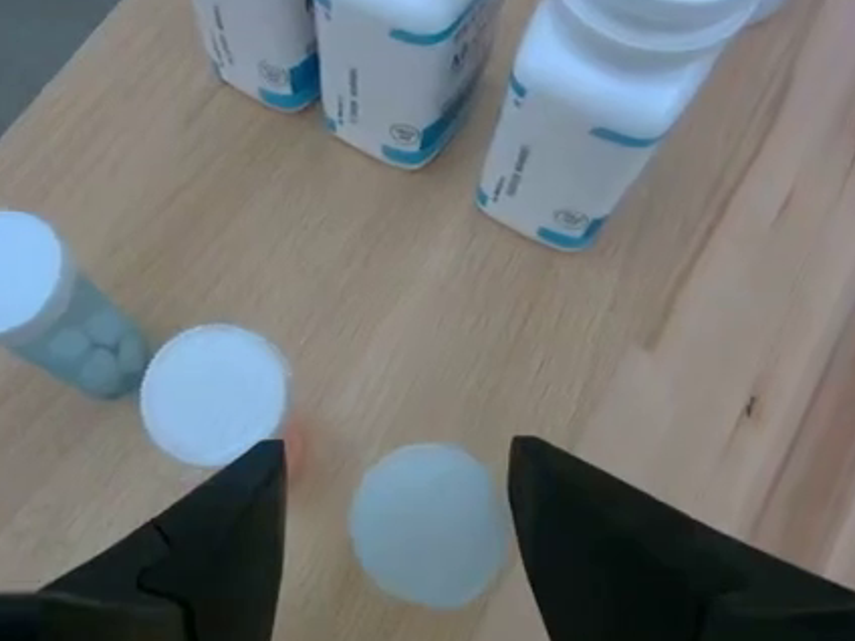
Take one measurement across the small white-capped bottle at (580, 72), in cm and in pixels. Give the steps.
Physical size ≈ 3.5 cm
Edge pixels: (526, 34), (666, 133)
Size in the image = √((666 − 526)² + (133 − 34)²) = 171 px
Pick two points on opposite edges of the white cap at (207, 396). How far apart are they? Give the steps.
Physical size ≈ 2.5 cm
Edge pixels: (142, 396), (287, 396)
Size in the image = 287 − 142 = 145 px
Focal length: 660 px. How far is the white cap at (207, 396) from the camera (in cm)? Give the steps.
Depth = focal length × physical size / size in the image = 660 × 2.5 / 145 = 11.4 cm
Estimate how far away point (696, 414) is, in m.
0.315
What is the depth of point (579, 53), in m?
0.129
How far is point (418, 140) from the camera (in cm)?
17.9
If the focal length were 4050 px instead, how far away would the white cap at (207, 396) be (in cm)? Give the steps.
Depth = focal length × physical size / size in the image = 4050 × 2.5 / 145 = 69.8 cm
